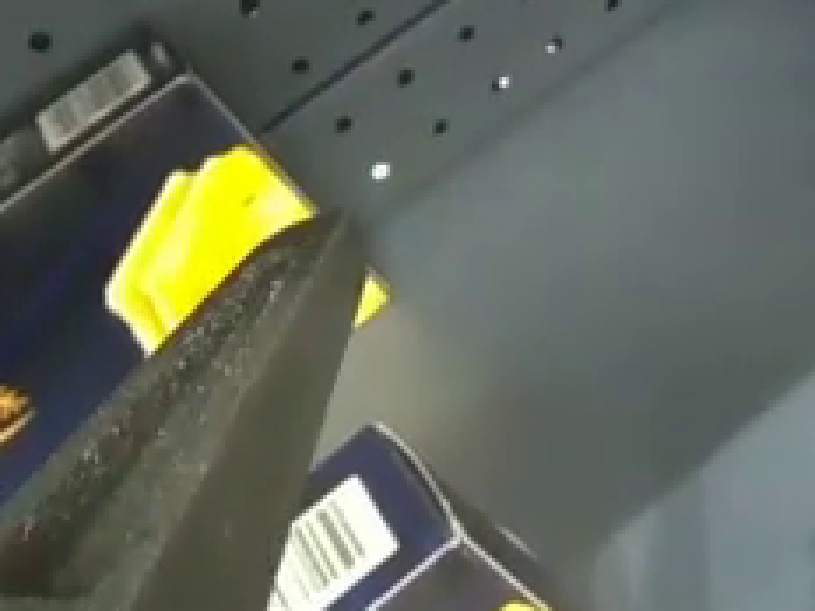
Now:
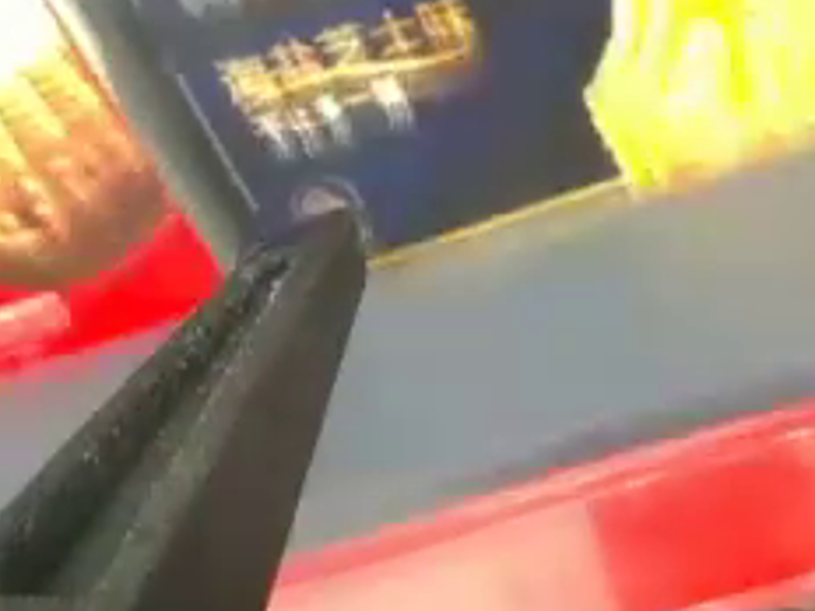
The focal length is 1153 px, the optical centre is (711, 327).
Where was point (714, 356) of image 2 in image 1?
out of view
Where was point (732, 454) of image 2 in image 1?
out of view
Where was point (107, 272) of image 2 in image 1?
out of view
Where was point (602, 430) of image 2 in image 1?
out of view
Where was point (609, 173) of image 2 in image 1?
out of view
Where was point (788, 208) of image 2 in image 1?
out of view
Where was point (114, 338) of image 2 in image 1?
out of view
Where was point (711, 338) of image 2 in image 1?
out of view
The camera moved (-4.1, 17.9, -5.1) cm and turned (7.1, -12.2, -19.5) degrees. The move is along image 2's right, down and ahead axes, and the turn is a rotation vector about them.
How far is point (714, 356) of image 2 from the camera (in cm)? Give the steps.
Match in image 1: out of view, so can't triangulate
Estimated depth: about 23.4 cm
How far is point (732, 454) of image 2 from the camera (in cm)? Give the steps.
Match in image 1: out of view, so can't triangulate
Estimated depth: about 22.3 cm
